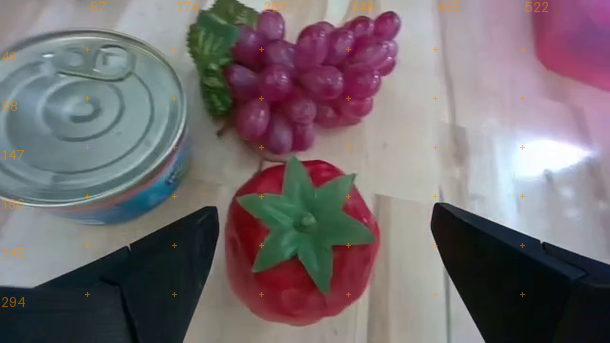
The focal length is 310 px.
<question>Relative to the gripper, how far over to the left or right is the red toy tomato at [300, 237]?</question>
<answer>Left by 0.4 inches</answer>
